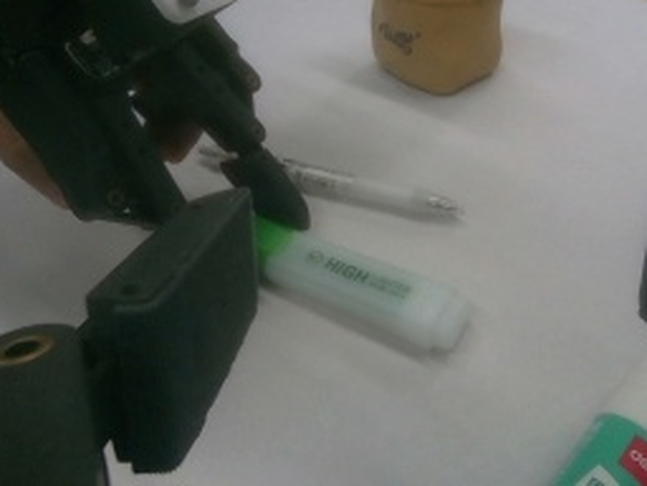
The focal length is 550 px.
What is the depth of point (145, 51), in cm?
18.3
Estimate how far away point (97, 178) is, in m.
0.173
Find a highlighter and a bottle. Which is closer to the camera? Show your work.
Highlighter: pixel (405, 305), depth ≈ 20.1 cm
Bottle: pixel (643, 439), depth ≈ 14.4 cm
Compare the depths: 14.4 < 20.1
Closer: bottle
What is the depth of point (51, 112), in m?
0.165
